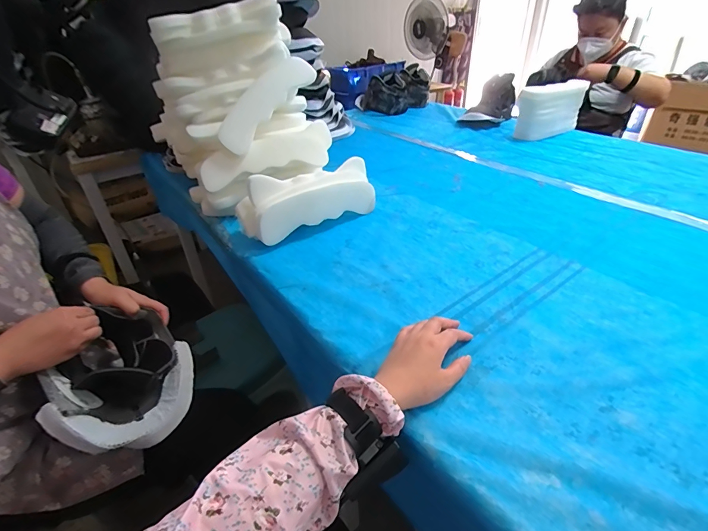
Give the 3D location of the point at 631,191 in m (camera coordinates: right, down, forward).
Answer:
(0.612, -0.163, 0.828)

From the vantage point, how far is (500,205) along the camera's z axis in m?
0.80

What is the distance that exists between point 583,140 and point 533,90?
212 millimetres

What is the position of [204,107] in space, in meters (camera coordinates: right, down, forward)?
(-0.330, -0.350, 0.831)

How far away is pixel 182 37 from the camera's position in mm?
796

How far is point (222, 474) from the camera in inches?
12.38

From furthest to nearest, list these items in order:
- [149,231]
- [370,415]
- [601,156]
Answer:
1. [149,231]
2. [601,156]
3. [370,415]

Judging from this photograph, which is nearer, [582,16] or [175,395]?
[175,395]

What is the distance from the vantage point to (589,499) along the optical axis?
331 mm

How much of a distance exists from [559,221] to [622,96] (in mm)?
1166

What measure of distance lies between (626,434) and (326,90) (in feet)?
3.79

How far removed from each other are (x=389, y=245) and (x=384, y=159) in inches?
18.81

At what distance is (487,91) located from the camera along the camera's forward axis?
1.30 meters

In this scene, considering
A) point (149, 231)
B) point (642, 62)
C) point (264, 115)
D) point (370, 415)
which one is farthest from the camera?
point (149, 231)

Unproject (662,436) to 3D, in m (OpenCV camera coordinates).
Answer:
(0.310, 0.172, 0.377)

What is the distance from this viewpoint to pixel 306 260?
0.67 metres

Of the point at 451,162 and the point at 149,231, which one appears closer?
the point at 451,162

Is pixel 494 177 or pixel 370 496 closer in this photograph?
pixel 494 177

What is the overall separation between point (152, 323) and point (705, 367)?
0.81 meters

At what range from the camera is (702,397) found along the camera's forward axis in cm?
40.6

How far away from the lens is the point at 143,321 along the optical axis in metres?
0.69

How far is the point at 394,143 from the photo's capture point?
3.914ft

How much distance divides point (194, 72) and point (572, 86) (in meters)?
1.07
